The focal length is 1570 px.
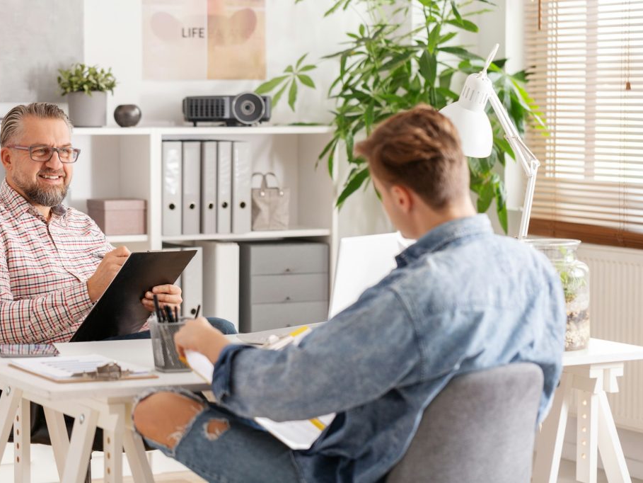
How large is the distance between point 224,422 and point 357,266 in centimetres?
101

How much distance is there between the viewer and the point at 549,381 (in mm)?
2772

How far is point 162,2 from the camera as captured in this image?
6.19 m

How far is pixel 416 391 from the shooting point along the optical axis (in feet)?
8.05

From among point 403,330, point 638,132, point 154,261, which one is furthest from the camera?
point 638,132

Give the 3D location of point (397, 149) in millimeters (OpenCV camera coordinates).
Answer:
(122, -147, 2533)

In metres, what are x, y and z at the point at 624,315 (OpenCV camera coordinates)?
(1.10, 0.27, 5.72)

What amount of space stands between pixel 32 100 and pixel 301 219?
4.58 ft

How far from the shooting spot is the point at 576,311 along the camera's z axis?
371 centimetres

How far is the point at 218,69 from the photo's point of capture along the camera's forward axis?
639cm

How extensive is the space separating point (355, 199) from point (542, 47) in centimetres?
104

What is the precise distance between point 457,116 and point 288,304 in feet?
7.93

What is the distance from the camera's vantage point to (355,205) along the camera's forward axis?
22.1ft

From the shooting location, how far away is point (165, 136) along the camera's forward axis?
601cm

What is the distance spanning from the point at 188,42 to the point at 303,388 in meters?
4.00

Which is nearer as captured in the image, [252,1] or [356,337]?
[356,337]

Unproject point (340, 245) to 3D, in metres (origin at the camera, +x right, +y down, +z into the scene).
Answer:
(0.04, 0.01, 3.68)

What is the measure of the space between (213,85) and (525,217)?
254 cm

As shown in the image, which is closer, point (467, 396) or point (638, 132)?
point (467, 396)

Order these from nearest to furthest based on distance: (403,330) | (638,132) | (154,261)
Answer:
(403,330) → (154,261) → (638,132)

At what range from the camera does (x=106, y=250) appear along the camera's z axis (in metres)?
4.66

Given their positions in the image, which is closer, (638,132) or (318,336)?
(318,336)

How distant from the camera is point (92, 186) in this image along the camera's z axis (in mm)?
6111
